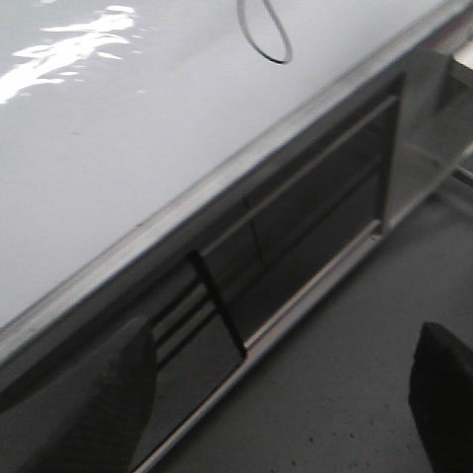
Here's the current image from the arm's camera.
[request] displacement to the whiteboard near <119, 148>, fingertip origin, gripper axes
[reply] That's 10.8 centimeters to the left, 0.1 centimeters up and 22.5 centimeters forward.
